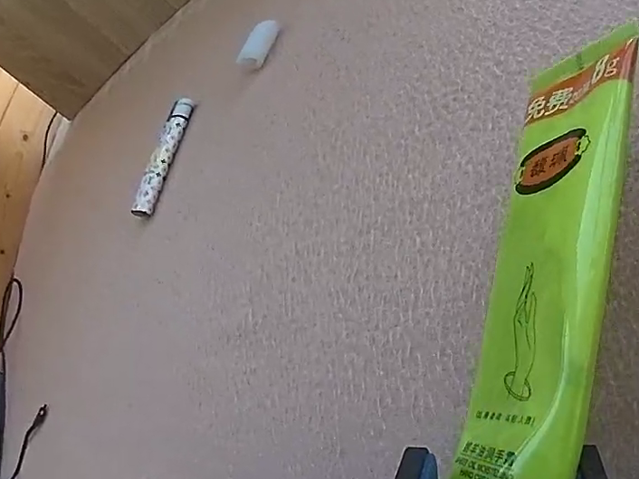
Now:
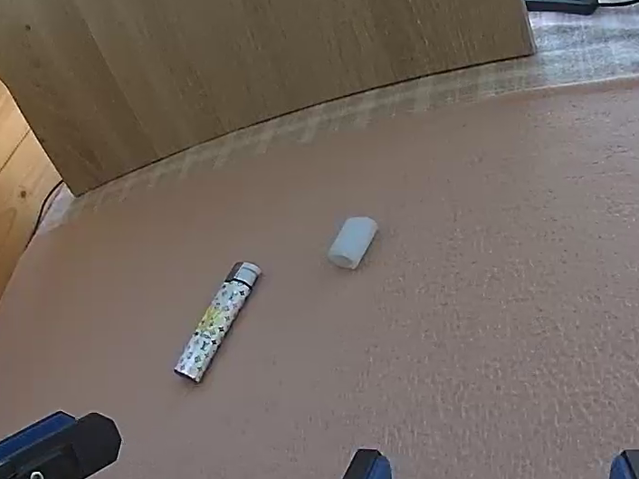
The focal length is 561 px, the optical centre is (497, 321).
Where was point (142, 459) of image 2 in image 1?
[113, 297]
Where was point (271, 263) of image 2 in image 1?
[202, 92]
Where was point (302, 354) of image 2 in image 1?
[222, 154]
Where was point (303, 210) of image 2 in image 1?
[229, 40]
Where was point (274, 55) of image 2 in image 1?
out of view
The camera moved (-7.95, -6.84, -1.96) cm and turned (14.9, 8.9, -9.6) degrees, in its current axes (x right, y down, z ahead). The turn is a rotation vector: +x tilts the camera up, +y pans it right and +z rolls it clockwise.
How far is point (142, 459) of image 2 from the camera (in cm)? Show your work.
Same point in image 1: (113, 297)
Lens distortion: too large to triangulate
Depth ≈ 28.2 cm
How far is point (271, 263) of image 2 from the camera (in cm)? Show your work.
Same point in image 1: (202, 92)
Lens distortion: too large to triangulate
Depth ≈ 33.4 cm
